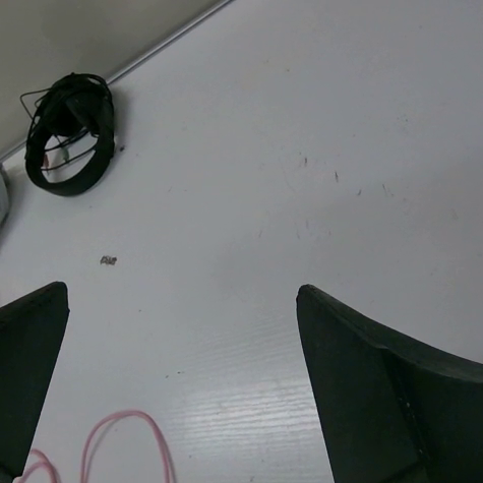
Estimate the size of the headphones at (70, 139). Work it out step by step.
True size ≈ 17.1 cm
Edges: (70, 74), (70, 195)
Apparent size = 195 - 74 = 121 px
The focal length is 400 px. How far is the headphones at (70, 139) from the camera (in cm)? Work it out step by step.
Distance from the camera = focal length × true size / apparent size = 400 × 17.1 / 121 = 56.5 cm
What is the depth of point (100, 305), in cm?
47.6
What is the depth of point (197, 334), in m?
0.386
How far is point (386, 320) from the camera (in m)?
0.296
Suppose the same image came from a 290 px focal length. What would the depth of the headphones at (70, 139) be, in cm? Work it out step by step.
Distance from the camera = focal length × true size / apparent size = 290 × 17.1 / 121 = 41.0 cm
